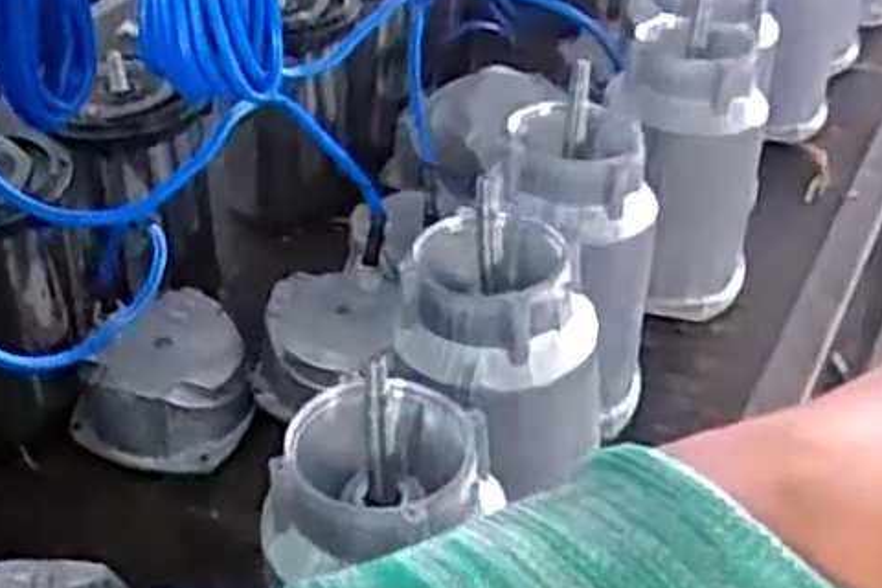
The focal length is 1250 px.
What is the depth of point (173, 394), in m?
0.89
